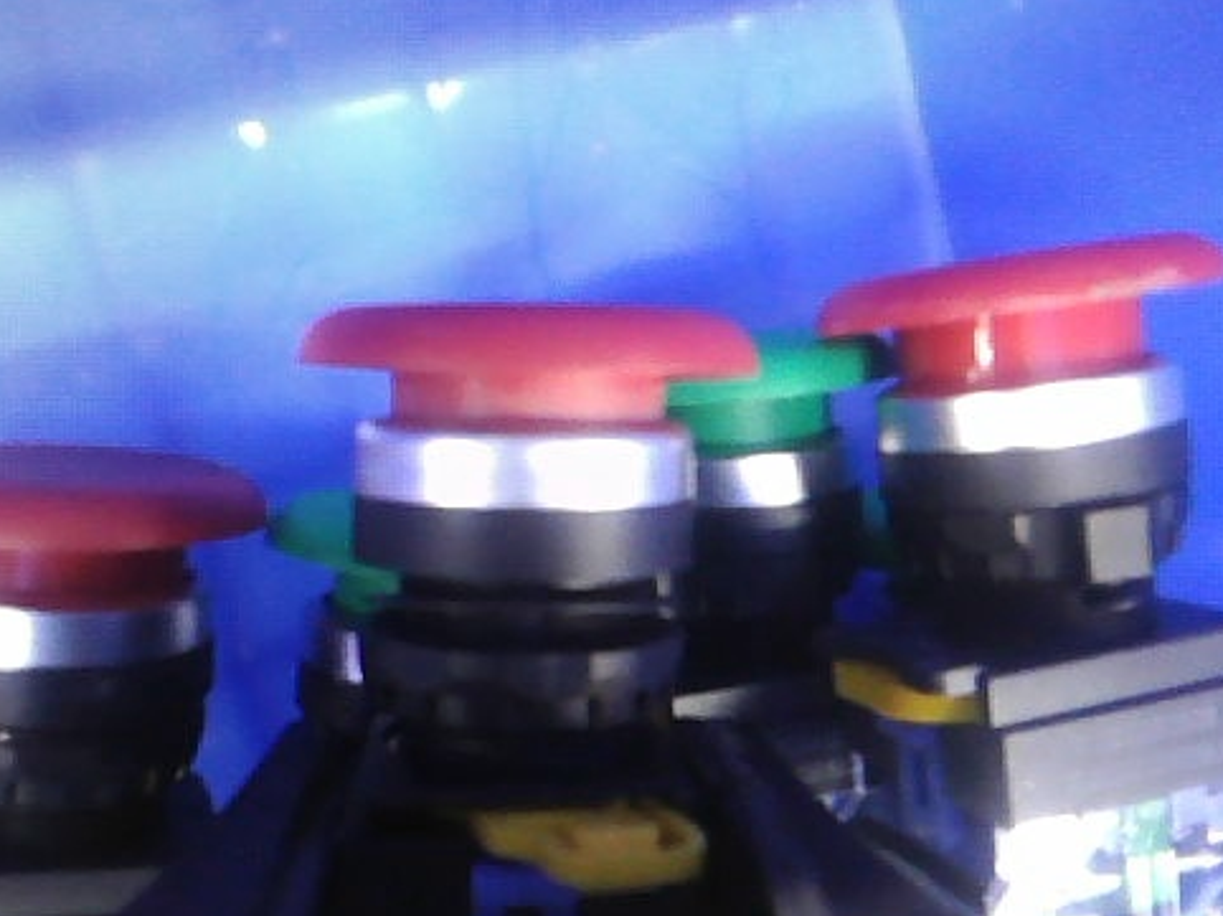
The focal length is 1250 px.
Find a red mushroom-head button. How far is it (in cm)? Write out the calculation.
Position in the image: (496, 364)
Opposite edges: (308, 362), (759, 362)
Span in pixels = 759 − 308 = 451 px
Real span ≈ 3.7 cm
Distance = focal length × real span / span in pixels = 1250 × 3.7 / 451 = 10.3 cm
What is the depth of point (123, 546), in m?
0.11
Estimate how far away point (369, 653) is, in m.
0.10
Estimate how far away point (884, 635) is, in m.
0.12
